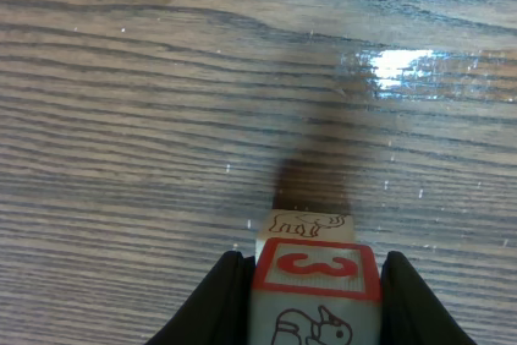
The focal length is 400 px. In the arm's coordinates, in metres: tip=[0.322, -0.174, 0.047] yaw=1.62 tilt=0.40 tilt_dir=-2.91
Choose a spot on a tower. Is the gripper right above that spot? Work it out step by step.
Tower: at (314, 268)
Going straight down, the gripper lands at: (299, 277)
Offset right in the image: about 0.004 m
Offset up in the image: about 0.004 m
Image right, in the arm's axes = (cos(yaw), sin(yaw)) = (cos(1.62), sin(1.62)) = (-0.049, 0.999)
Image up, in the arm's axes = (-sin(yaw), cos(yaw)) = (-0.999, -0.049)
Move = offset right * image right + offset up * image up = 0.004 * (-0.049, 0.999) + 0.004 * (-0.999, -0.049) = (-0.004, 0.004) m
Goal = tip + move = (0.322, -0.174) + (-0.004, 0.004) = (0.318, -0.170) m
Length of the move = sqrt((-0.004)^2 + 0.004^2) = 0.006 m
Lined up (within 0.02 m)? 0.006 < 0.02, so yes
